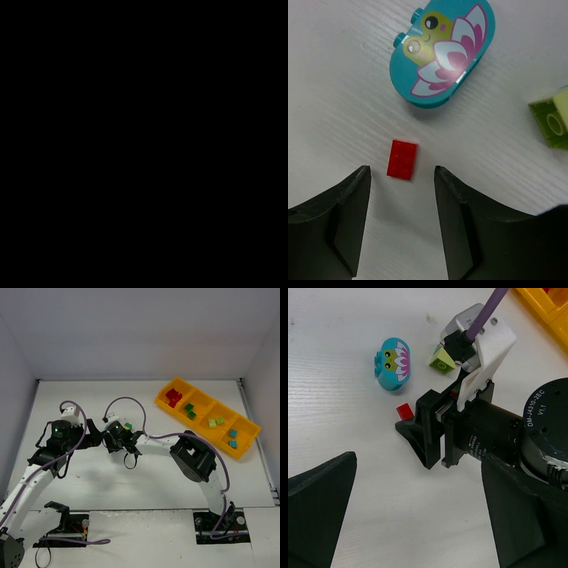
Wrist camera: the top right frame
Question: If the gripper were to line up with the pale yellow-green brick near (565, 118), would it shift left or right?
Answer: right

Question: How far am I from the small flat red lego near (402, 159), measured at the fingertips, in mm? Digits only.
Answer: 8

